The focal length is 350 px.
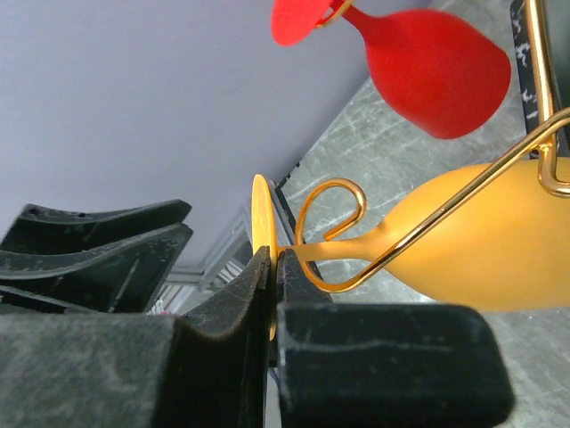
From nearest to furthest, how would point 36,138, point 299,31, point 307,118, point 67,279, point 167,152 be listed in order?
point 299,31 < point 67,279 < point 36,138 < point 167,152 < point 307,118

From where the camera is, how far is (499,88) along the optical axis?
0.26 m

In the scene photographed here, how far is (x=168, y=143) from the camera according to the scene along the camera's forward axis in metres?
0.54

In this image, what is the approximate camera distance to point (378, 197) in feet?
1.59

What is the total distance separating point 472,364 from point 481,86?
0.872ft

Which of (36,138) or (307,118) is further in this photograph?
(307,118)

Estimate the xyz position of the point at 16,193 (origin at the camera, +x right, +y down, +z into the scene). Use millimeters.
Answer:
(-410, -26, 516)

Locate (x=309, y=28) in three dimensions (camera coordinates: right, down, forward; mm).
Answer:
(10, -102, 193)

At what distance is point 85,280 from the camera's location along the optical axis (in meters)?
0.24

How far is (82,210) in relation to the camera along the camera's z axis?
0.58 metres

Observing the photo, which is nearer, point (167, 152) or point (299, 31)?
point (299, 31)

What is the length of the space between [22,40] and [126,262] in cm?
31.5

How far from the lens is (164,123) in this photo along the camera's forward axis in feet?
1.68

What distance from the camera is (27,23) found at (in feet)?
1.21

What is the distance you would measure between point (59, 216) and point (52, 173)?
1.002 feet

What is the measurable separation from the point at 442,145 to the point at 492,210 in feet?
0.99

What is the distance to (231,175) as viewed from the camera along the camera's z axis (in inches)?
25.23

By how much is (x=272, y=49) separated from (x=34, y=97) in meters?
0.31

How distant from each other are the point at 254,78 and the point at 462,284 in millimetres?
438

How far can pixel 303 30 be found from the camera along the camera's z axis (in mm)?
198

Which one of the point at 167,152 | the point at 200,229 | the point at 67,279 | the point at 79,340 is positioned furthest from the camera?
the point at 200,229

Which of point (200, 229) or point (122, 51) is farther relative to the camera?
point (200, 229)

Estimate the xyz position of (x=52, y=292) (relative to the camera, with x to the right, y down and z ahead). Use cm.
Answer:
(-15.6, 5.3, 22.5)
